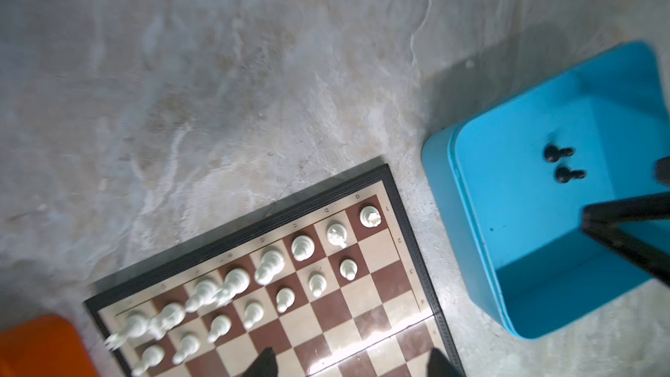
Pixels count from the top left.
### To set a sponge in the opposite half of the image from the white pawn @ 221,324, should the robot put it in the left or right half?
Right.

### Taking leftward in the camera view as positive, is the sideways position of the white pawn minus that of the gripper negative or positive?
Positive.

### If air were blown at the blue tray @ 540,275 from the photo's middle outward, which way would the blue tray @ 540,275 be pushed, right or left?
Right.

